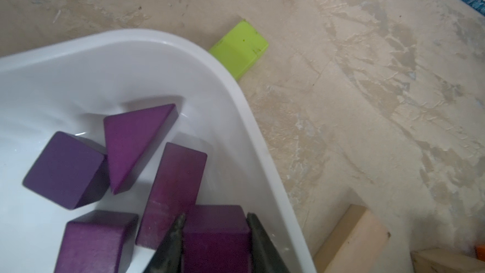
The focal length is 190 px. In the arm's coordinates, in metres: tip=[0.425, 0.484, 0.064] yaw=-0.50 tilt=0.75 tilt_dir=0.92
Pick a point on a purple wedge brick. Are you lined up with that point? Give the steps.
Purple wedge brick: pixel (217, 234)
Where the gripper would land if it went straight down: (218, 228)
Gap right in the image: about -0.003 m
Gap up in the image: about 0.002 m
Image right, in the arm's axes = (cos(yaw), sin(yaw)) = (cos(-0.50), sin(-0.50)) = (0.878, -0.479)
Image up, in the arm's axes = (-sin(yaw), cos(yaw)) = (0.479, 0.878)
Move = gap right * image right + gap up * image up = -0.003 * (0.878, -0.479) + 0.002 * (0.479, 0.878) = (-0.002, 0.003) m
New position = tip + move = (0.425, 0.484) + (-0.002, 0.003) = (0.423, 0.487) m
Length of the move = sqrt((-0.002)^2 + 0.003^2) = 0.004 m
Lined up (within 0.02 m)? 0.004 < 0.02, so yes
